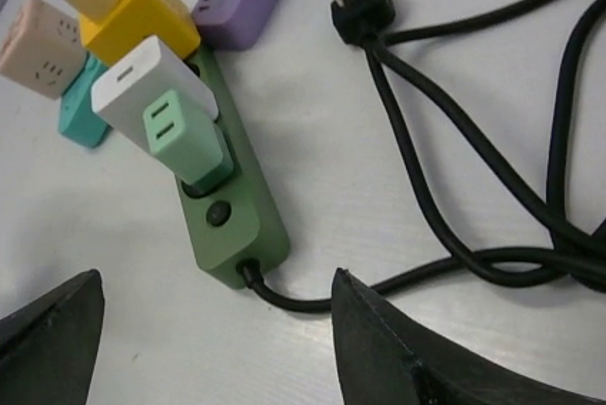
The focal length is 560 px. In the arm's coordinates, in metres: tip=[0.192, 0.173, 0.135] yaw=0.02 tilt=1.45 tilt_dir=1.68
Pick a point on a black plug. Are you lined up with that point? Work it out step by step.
Black plug: at (363, 9)
Going straight down, the gripper lands at: (413, 389)
Error right in the image ≈ 0.014 m (as if seen from straight overhead; perspective puts the point's pixel left of the landing spot)
Error up in the image ≈ 0.213 m
Image right, in the arm's axes = (cos(yaw), sin(yaw)) = (cos(0.02), sin(0.02)) = (1.000, 0.020)
Image up, in the arm's axes = (-sin(yaw), cos(yaw)) = (-0.020, 1.000)
Move = error right × image right + error up × image up = 0.014 × (1.000, 0.020) + 0.213 × (-0.020, 1.000) = (0.010, 0.213) m
New position = tip + move = (0.192, 0.173) + (0.010, 0.213) = (0.202, 0.386) m
Distance to move = √(0.010² + 0.213²) = 0.213 m
Lined up (within 0.02 m)? 0.213 ≥ 0.02, so no
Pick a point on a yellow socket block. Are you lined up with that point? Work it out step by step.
Yellow socket block: at (147, 12)
Going straight down, the gripper lands at: (413, 389)
Error right in the image ≈ -0.107 m
Error up in the image ≈ 0.243 m
Image right, in the arm's axes = (cos(yaw), sin(yaw)) = (cos(0.02), sin(0.02)) = (1.000, 0.020)
Image up, in the arm's axes = (-sin(yaw), cos(yaw)) = (-0.020, 1.000)
Move = error right × image right + error up × image up = -0.107 × (1.000, 0.020) + 0.243 × (-0.020, 1.000) = (-0.112, 0.241) m
New position = tip + move = (0.192, 0.173) + (-0.112, 0.241) = (0.080, 0.414) m
Distance to move = √((-0.112)² + 0.241²) = 0.266 m
Lined up (within 0.02 m)? 0.266 ≥ 0.02, so no
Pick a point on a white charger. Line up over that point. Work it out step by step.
White charger: at (152, 70)
Going straight down, the gripper lands at: (413, 389)
Error right in the image ≈ -0.087 m
Error up in the image ≈ 0.171 m
Image right, in the arm's axes = (cos(yaw), sin(yaw)) = (cos(0.02), sin(0.02)) = (1.000, 0.020)
Image up, in the arm's axes = (-sin(yaw), cos(yaw)) = (-0.020, 1.000)
Move = error right × image right + error up × image up = -0.087 × (1.000, 0.020) + 0.171 × (-0.020, 1.000) = (-0.090, 0.169) m
New position = tip + move = (0.192, 0.173) + (-0.090, 0.169) = (0.102, 0.342) m
Distance to move = √((-0.090)² + 0.169²) = 0.191 m
Lined up before moving (within 0.02 m)? 0.191 ≥ 0.02, so no
